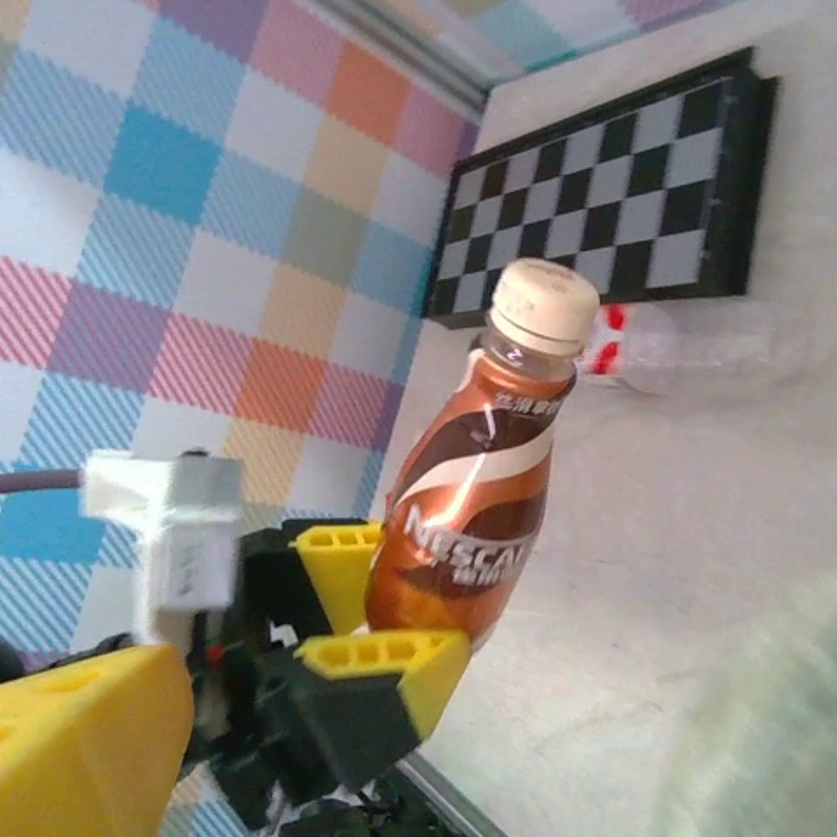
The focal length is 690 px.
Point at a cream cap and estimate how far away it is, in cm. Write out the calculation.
Pixel: (544, 306)
Edges: (496, 291), (594, 323)
Size in the image = sqrt((594 - 496)^2 + (323 - 291)^2) = 103 px
True size: about 3.2 cm
Distance from the camera = focal length * true size / size in the image = 690 * 3.2 / 103 = 21.4 cm
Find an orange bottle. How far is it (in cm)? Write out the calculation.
Pixel: (468, 501)
Edges: (426, 432), (548, 480)
Size in the image = sqrt((548 - 426)^2 + (480 - 432)^2) = 131 px
True size: about 4.6 cm
Distance from the camera = focal length * true size / size in the image = 690 * 4.6 / 131 = 24.2 cm
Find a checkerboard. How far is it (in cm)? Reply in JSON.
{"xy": [633, 192], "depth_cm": 54.2}
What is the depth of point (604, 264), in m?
0.546
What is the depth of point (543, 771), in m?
0.524
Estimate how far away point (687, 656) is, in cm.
46.0
